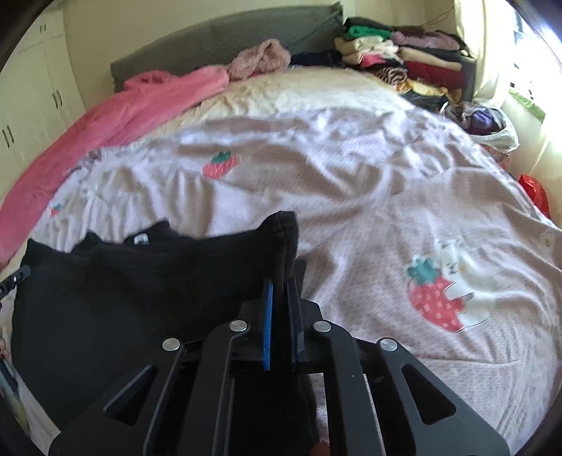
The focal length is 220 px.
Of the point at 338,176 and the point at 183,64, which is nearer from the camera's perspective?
the point at 338,176

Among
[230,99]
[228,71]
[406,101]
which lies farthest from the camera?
[228,71]

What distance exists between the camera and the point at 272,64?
1.11 metres

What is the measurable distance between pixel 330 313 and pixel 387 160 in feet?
0.69

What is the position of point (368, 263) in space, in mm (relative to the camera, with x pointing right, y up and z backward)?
(70, -27, -160)

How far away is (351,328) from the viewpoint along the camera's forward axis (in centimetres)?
13.2

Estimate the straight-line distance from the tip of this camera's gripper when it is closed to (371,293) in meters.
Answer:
0.07

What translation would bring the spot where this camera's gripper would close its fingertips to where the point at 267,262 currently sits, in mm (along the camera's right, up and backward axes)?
(-8, 16, -5)

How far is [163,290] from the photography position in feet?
0.51

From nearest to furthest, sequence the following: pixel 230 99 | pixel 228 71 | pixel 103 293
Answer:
pixel 103 293 → pixel 230 99 → pixel 228 71

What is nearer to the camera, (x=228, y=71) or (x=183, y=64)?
(x=228, y=71)

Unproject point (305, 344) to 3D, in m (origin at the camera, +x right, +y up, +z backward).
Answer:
(0.009, -0.042, -0.071)

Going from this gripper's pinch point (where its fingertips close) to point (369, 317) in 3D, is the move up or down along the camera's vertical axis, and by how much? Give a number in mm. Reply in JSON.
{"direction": "down", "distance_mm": 25}

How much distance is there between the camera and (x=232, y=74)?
106.1 centimetres

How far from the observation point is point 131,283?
157 mm

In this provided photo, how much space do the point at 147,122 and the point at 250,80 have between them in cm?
65.8

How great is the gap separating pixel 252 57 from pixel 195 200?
4.513 ft

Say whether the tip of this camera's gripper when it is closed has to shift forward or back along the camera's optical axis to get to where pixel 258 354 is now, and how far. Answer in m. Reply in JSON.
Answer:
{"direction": "back", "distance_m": 0.064}

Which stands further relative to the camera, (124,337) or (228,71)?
(228,71)

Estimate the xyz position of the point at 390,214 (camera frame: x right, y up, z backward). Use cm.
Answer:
(10.4, 1.4, -18.3)

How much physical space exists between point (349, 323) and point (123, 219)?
0.998 ft

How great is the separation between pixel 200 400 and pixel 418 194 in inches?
9.43

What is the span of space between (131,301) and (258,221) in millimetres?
142

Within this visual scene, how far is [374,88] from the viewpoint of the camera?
0.62 metres

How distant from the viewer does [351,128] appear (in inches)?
13.23

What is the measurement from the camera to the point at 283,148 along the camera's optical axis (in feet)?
0.85

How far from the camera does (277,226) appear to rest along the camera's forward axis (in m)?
0.14
